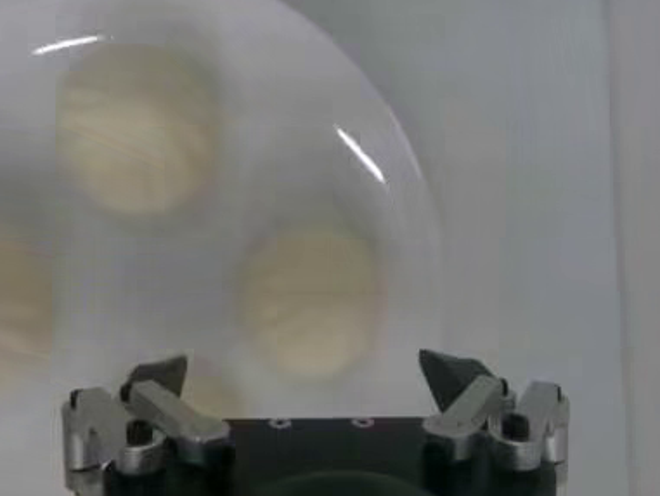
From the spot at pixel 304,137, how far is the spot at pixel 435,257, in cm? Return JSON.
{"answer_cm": 10.0}
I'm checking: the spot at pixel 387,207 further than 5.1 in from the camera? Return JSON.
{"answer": true}
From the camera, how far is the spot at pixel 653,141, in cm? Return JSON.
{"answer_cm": 43.0}
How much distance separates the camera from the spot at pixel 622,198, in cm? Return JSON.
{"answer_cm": 41.8}
